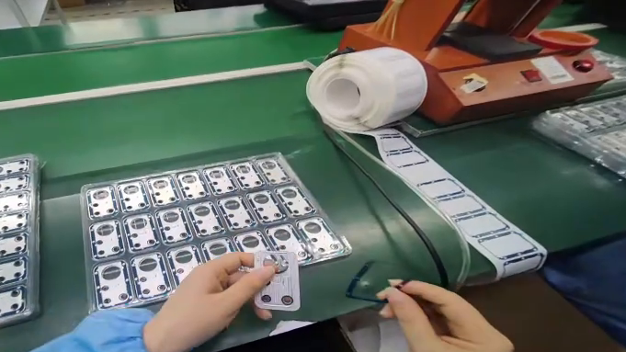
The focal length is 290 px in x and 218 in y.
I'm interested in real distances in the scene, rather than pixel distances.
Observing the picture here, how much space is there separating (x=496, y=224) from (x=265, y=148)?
0.36 m

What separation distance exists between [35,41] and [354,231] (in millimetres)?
1724

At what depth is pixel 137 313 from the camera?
218mm

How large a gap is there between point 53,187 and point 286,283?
16.68 inches

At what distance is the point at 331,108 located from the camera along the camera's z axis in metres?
0.59

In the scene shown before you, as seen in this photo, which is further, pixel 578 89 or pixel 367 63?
pixel 578 89

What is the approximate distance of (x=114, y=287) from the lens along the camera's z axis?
0.28 m

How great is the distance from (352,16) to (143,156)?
98.2cm

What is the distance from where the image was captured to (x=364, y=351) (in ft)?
1.68

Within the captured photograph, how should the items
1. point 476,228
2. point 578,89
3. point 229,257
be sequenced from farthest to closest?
point 578,89, point 476,228, point 229,257

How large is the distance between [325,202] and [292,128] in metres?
0.25

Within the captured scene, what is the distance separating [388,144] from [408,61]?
0.557 ft

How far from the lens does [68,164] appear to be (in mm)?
430

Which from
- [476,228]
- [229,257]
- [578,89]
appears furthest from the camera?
[578,89]

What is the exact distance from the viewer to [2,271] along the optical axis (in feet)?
0.80

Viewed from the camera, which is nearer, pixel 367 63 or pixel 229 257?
pixel 229 257

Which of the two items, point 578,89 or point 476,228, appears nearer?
point 476,228

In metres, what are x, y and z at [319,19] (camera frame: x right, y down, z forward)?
(0.010, -0.680, 1.037)

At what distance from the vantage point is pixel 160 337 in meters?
0.19

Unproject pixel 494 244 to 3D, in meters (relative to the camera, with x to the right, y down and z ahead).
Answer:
(0.223, 0.121, 0.485)

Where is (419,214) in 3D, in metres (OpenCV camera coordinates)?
(0.140, 0.073, 0.489)

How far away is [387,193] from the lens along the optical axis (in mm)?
499

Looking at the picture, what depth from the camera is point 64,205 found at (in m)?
0.34
